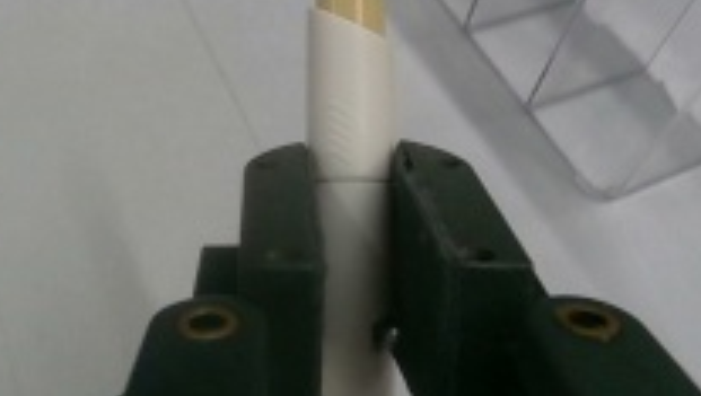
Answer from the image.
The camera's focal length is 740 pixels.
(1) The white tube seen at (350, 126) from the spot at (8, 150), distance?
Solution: Roughly 17.7 centimeters
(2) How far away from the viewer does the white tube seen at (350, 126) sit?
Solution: Roughly 9.4 centimeters
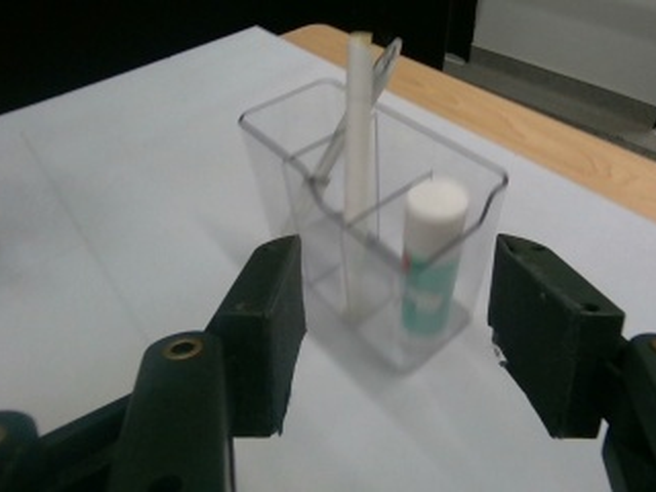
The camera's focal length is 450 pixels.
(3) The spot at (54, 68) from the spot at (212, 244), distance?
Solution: Roughly 69.4 centimeters
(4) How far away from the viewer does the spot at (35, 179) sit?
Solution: Roughly 39.0 centimeters
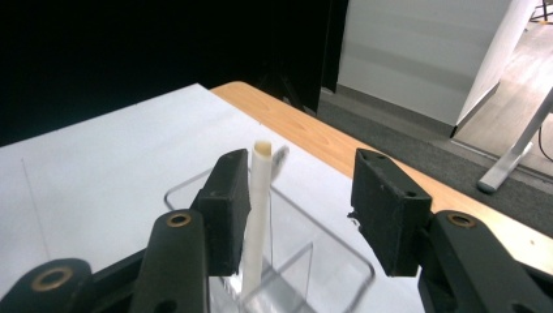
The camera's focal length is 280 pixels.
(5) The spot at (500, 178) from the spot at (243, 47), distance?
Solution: Roughly 121.4 centimeters
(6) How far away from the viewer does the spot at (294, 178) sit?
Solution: Roughly 34.7 centimeters
